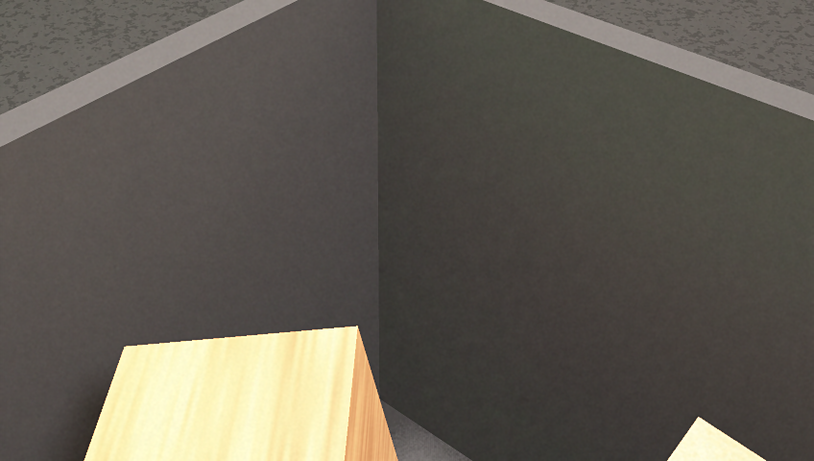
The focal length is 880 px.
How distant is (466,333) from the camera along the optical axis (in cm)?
26.7

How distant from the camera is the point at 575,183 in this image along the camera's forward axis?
209mm

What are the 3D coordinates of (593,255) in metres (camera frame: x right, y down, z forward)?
(0.046, 0.006, 0.217)

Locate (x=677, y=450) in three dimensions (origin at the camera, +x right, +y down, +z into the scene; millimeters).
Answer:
(42, 34, 136)

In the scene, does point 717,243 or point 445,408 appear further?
point 445,408

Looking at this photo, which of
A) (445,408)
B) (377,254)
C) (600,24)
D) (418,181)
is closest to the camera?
(600,24)

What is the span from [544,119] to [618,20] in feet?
1.241

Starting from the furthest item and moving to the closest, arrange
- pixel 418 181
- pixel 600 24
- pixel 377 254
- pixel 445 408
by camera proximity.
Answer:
1. pixel 445 408
2. pixel 377 254
3. pixel 418 181
4. pixel 600 24

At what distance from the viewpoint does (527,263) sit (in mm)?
234

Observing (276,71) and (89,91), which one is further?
(276,71)

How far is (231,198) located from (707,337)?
116mm

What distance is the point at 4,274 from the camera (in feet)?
0.542

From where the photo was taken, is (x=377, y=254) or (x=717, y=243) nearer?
(x=717, y=243)

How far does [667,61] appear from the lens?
0.179m

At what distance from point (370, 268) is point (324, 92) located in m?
0.073

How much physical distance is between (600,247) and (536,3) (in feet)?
0.197

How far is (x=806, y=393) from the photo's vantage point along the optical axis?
0.196m

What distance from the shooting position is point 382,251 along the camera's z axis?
0.896 feet

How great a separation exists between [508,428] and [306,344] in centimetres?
15.3

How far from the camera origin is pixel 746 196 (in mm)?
181

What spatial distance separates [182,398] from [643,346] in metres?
0.127

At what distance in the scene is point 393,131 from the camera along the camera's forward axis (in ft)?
0.791

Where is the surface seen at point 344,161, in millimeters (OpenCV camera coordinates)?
(-17, -19, 239)
